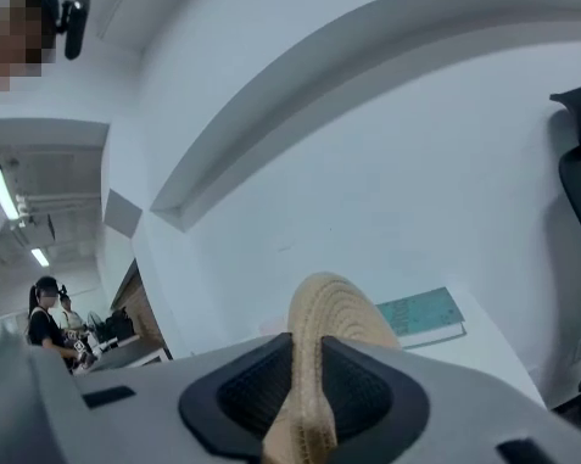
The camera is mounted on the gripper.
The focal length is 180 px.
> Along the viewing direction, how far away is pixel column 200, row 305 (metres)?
0.847 metres
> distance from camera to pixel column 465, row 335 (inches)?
8.2 inches
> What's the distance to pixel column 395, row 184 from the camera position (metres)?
0.415 metres
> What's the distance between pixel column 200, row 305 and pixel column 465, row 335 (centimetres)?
101.4 centimetres
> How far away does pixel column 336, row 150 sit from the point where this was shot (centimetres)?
48.4 centimetres
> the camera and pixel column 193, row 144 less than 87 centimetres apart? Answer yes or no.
yes
